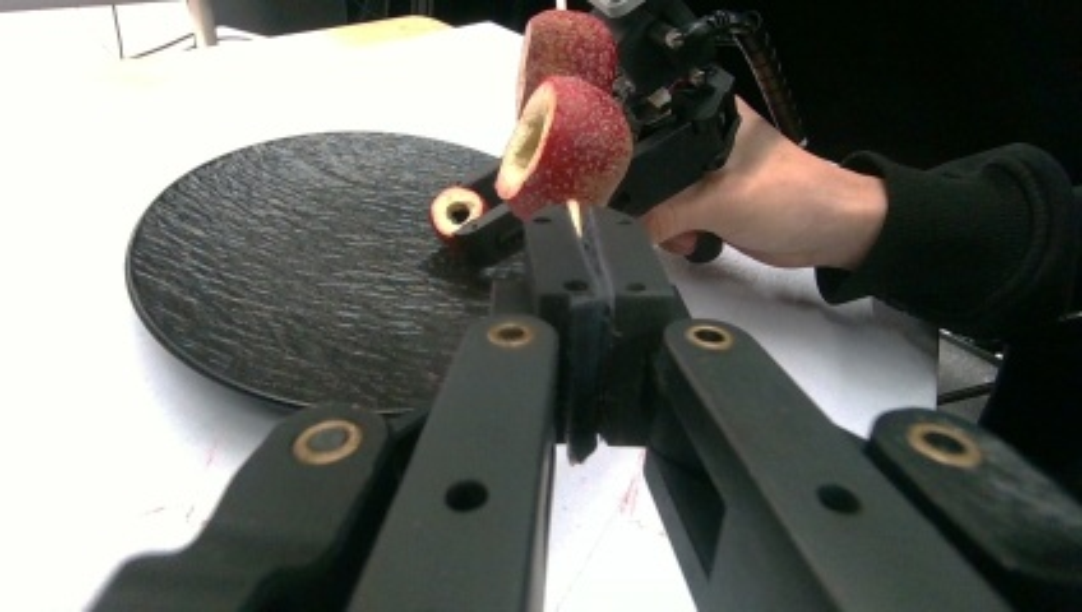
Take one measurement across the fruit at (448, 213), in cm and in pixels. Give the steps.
True size: about 2.6 cm
Opposite edges: (433, 226), (474, 192)
Apparent size = sqrt((474 - 433)^2 + (226 - 192)^2) = 53 px
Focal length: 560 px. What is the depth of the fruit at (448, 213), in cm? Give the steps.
Distance = focal length * true size / apparent size = 560 * 2.6 / 53 = 27.5 cm
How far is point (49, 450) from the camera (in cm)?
17.8
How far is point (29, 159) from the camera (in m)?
0.287
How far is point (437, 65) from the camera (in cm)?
50.4
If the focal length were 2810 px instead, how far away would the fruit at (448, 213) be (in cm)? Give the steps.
Distance = focal length * true size / apparent size = 2810 * 2.6 / 53 = 137.8 cm
